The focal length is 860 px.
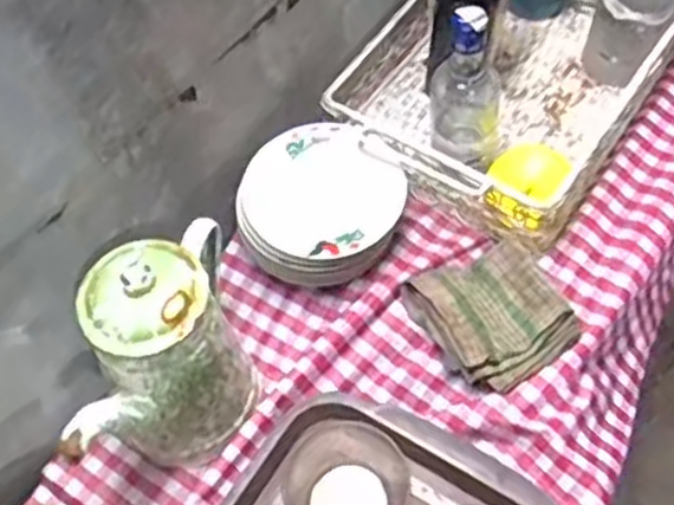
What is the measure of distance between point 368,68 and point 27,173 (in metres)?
0.443

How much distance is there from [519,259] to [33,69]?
45.0 cm

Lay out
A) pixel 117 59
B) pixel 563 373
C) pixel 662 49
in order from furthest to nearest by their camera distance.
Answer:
1. pixel 662 49
2. pixel 563 373
3. pixel 117 59

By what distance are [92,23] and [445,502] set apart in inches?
18.55

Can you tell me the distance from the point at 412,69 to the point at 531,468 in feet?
1.497

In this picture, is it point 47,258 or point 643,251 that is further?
point 643,251

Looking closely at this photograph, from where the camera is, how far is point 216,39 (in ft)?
2.253

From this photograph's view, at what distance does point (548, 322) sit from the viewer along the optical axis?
0.746 metres

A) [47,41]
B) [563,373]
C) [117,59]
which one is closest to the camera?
[47,41]

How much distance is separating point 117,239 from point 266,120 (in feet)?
0.638

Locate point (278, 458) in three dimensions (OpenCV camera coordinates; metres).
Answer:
(-0.052, 0.180, 0.761)

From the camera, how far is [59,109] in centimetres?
57.5

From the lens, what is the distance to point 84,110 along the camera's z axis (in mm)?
594

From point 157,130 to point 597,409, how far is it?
45.2 cm

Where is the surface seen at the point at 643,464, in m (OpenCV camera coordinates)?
(0.525, 0.361, 1.496)

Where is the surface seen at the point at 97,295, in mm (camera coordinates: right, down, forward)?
(-175, 31, 626)

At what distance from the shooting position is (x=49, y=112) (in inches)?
22.46

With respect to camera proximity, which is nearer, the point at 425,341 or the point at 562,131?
the point at 425,341

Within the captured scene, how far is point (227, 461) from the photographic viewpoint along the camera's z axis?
0.737 m

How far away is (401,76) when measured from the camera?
0.961 metres

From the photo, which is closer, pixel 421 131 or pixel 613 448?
pixel 613 448

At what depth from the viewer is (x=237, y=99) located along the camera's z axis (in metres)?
0.759

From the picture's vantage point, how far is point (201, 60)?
0.691 m
